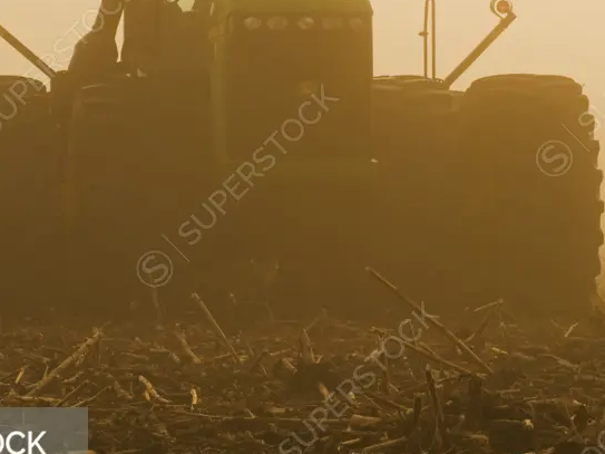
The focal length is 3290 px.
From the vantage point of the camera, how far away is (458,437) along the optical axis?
12.2 m

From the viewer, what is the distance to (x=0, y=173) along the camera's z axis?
20958mm

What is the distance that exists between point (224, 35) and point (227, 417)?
6895 mm

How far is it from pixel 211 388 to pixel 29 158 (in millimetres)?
5986

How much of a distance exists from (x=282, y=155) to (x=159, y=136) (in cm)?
128

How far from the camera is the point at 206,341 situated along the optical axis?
1876 centimetres

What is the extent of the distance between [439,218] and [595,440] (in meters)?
9.45

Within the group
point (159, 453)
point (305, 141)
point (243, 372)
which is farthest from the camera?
point (305, 141)

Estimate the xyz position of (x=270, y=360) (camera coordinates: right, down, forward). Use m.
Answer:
(-0.17, 0.70, 17.12)

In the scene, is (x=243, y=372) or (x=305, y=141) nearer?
(x=243, y=372)

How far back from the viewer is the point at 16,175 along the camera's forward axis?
68.8ft

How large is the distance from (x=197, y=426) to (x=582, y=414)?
5.09 ft

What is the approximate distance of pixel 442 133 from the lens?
2136 centimetres

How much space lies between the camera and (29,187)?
20956 mm

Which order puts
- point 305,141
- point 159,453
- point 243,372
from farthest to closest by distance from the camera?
1. point 305,141
2. point 243,372
3. point 159,453

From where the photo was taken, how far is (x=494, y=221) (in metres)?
21.4

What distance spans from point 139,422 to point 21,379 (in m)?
2.52

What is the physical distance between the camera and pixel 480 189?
69.9 ft

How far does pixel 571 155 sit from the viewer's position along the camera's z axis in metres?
21.4

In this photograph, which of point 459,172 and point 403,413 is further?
point 459,172

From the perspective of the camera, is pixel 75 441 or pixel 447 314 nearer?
pixel 75 441

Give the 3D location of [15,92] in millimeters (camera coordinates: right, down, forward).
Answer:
(-1858, -871, 21266)

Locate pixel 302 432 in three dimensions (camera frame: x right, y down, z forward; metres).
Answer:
(0.00, 0.80, 12.79)
